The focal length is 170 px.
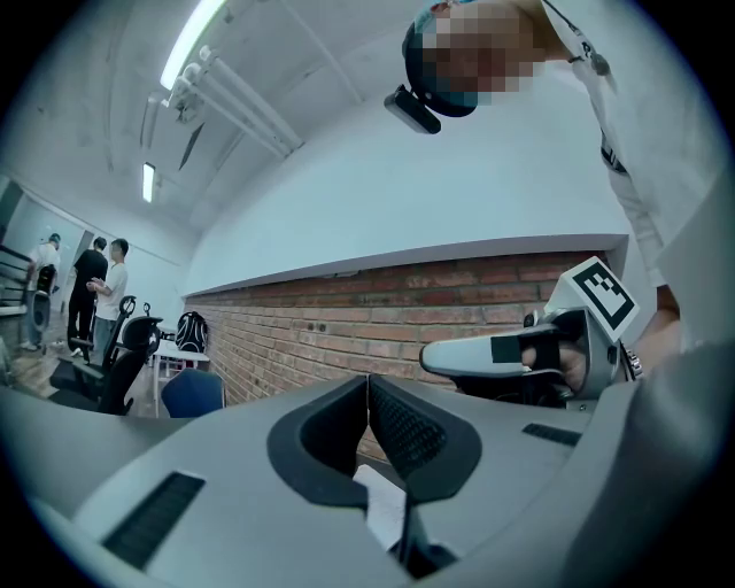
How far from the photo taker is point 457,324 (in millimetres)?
495

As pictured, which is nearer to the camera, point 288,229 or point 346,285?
point 346,285

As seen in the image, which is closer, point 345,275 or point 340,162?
point 345,275

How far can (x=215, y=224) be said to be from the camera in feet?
7.794

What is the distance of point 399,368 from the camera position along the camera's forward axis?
1.749 ft

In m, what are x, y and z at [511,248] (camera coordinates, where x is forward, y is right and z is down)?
(0.400, 0.404, -0.120)

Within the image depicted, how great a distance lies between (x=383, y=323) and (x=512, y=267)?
477 mm

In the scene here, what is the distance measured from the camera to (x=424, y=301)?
564 mm

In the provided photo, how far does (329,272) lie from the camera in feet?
2.385

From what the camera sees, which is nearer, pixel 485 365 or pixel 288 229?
pixel 485 365

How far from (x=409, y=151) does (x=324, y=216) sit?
476mm

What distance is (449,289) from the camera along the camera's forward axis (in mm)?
536

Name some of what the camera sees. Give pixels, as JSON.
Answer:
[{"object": "blue chair", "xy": [190, 393]}]

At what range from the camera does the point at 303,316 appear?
803 mm

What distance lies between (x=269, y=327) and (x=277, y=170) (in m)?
1.542

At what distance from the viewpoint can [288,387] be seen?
720 millimetres

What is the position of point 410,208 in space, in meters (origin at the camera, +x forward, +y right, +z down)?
(0.525, 0.138, -0.270)

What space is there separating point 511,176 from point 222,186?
3406 mm
